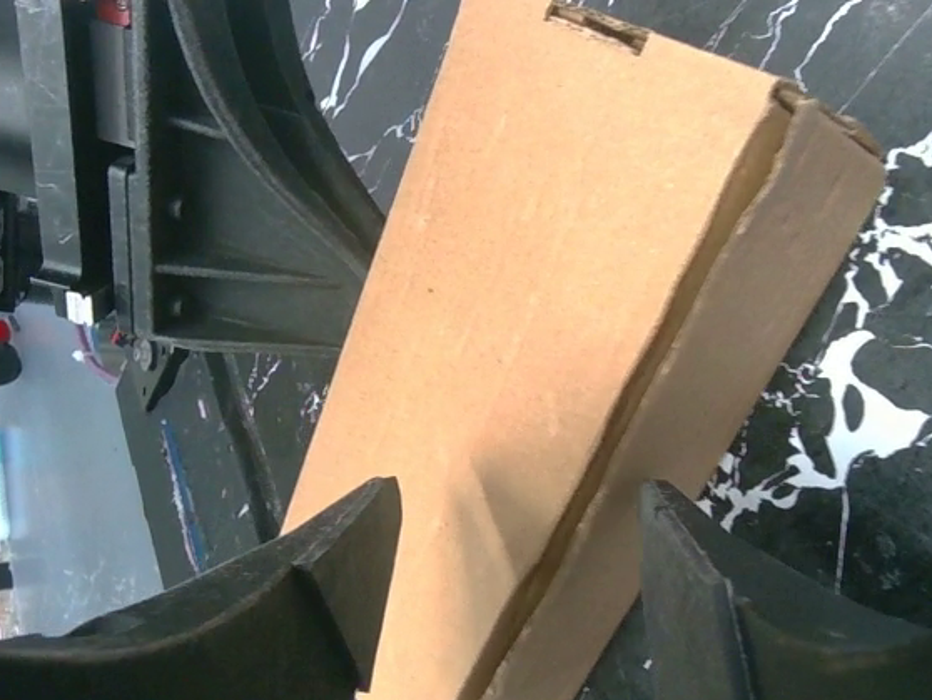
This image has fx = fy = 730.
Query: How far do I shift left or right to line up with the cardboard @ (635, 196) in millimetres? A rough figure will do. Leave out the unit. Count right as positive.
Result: 24
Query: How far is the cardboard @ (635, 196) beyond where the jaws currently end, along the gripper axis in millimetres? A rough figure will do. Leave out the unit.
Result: 37
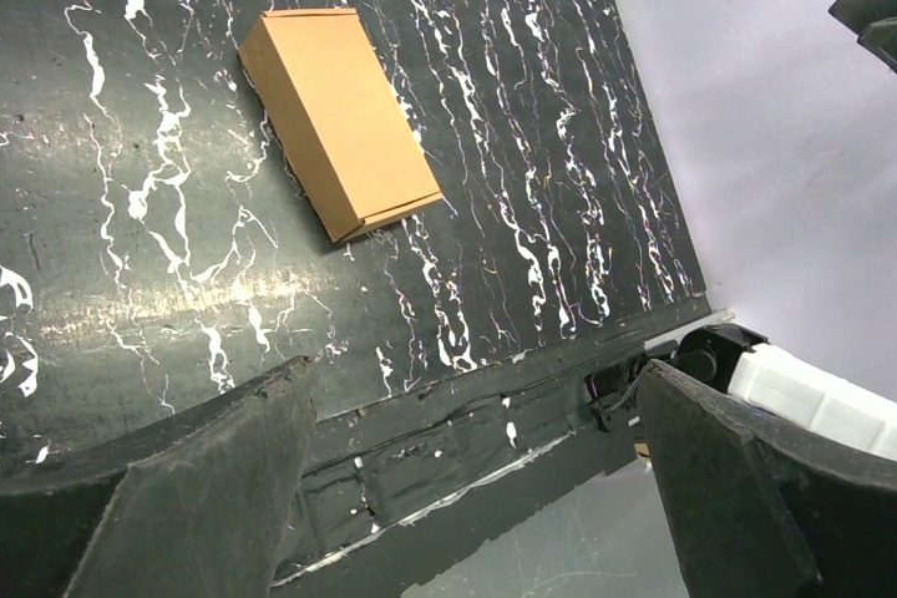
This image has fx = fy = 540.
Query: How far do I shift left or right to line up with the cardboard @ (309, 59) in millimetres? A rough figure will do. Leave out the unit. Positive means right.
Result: -139
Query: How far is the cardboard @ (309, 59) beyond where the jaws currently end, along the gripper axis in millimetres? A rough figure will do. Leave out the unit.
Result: 345
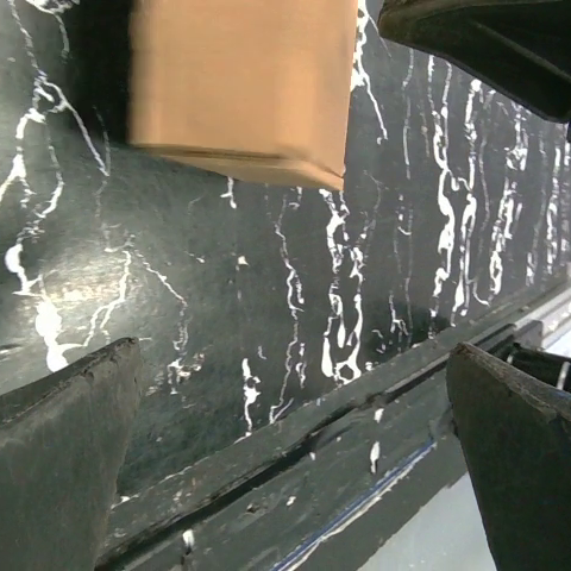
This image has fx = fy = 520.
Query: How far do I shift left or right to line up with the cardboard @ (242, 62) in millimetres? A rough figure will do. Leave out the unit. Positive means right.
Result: -15
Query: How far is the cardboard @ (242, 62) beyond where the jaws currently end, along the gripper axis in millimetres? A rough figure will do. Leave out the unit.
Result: 69
